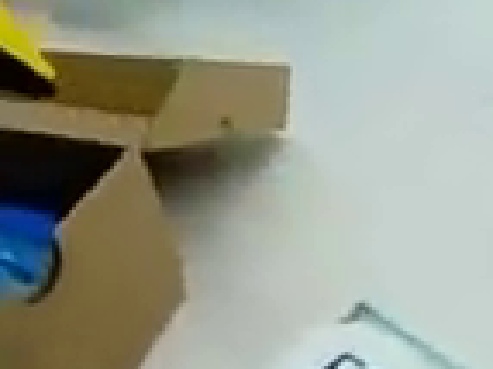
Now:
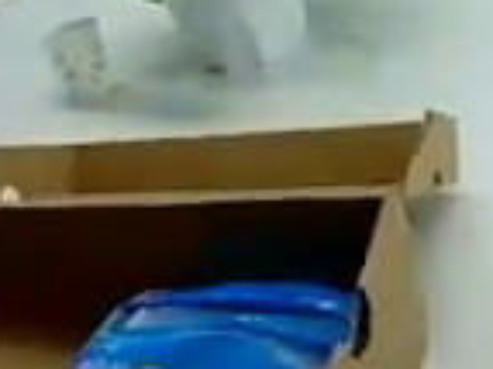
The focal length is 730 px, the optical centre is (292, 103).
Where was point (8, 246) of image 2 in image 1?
out of view
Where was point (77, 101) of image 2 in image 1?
out of view
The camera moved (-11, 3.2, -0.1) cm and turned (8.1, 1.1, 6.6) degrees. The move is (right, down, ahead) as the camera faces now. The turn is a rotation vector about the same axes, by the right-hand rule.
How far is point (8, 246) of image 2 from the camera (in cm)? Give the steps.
Match in image 1: out of view, so can't triangulate
Depth by eye: about 40.0 cm
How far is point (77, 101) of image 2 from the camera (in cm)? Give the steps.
Match in image 1: out of view, so can't triangulate
Depth by eye: about 81.1 cm
